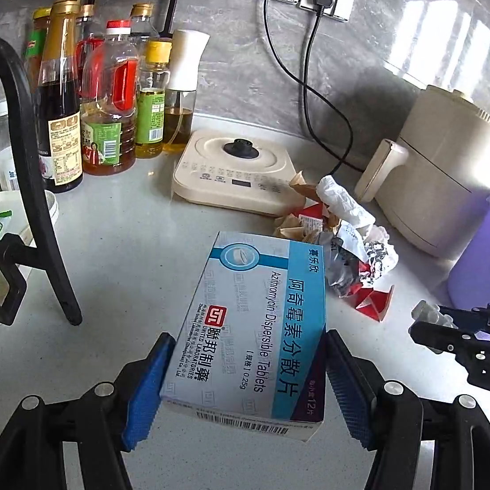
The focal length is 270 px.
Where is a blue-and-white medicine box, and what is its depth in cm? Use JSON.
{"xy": [248, 337], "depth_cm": 11.1}
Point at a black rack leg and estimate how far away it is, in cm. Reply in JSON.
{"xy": [40, 204], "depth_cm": 10.6}
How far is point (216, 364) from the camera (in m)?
0.102
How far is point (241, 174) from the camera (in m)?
0.348
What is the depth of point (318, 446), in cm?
16.0
